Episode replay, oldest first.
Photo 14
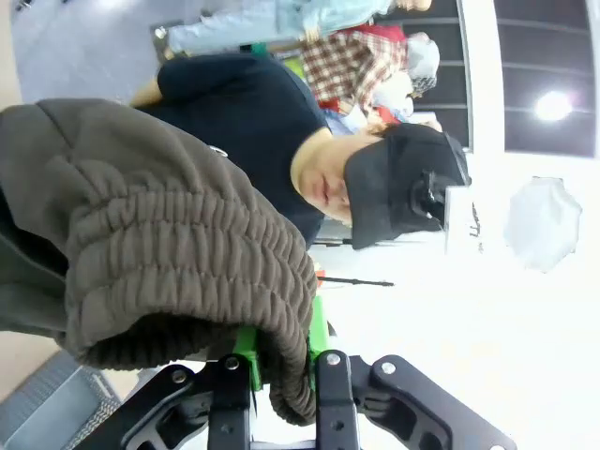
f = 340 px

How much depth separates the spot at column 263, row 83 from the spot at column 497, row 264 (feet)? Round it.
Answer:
7 ft.
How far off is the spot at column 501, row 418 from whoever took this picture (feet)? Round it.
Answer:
5 ft.
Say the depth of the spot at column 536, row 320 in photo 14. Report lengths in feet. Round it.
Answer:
7 ft.
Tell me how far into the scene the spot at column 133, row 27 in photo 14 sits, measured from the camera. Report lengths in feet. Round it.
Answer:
6 ft.
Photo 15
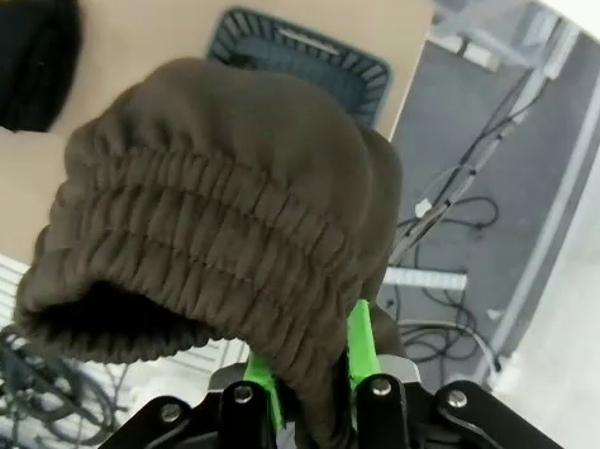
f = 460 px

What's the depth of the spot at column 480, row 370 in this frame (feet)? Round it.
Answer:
6 ft.
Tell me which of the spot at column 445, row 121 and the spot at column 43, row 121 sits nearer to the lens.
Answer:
The spot at column 43, row 121.
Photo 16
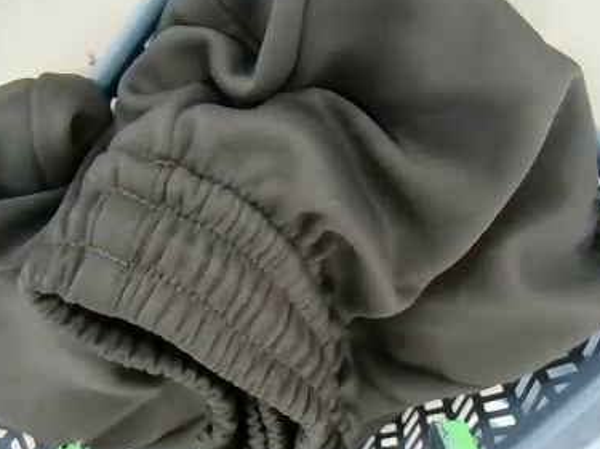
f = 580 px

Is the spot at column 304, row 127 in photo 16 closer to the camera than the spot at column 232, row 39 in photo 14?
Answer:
Yes.
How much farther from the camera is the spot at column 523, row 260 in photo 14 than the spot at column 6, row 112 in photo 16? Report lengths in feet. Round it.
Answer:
4 ft.
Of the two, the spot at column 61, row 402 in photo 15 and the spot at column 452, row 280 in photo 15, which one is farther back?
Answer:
The spot at column 452, row 280 in photo 15.
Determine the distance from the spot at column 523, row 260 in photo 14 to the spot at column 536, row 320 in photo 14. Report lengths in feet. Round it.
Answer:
4 ft.
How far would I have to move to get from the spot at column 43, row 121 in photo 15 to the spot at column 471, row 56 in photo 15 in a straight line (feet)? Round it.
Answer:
5 ft.
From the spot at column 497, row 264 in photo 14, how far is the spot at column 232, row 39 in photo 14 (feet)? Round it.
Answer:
9 ft.
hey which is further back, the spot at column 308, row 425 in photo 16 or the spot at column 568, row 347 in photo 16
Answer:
The spot at column 568, row 347 in photo 16.
